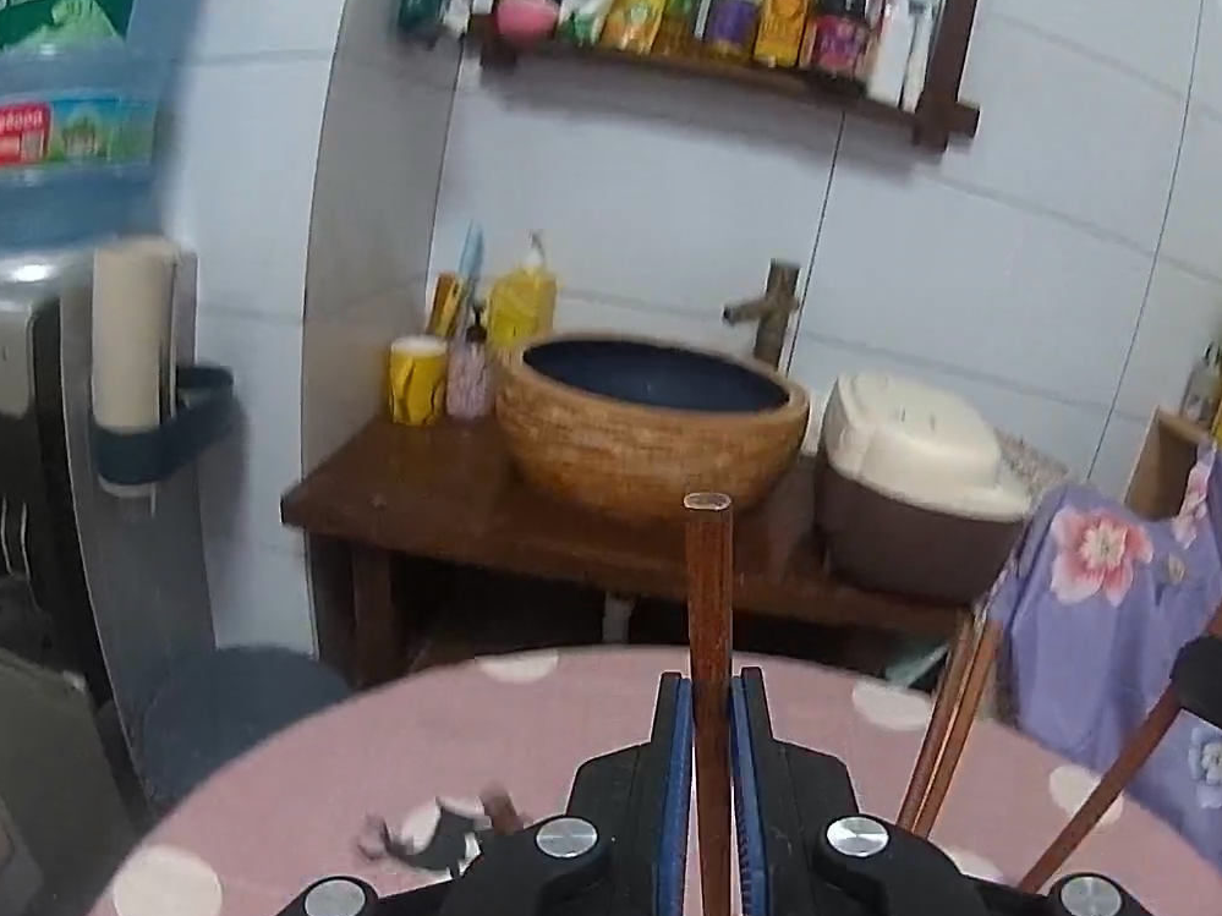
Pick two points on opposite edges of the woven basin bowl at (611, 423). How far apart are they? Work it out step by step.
Actual size: about 34.2 cm
Edges: (497, 402), (793, 459)
Size in the image = sqrt((793 - 497)^2 + (459 - 402)^2) = 301 px
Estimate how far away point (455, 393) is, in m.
1.026
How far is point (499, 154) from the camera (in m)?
1.027
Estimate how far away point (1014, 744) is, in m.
0.590
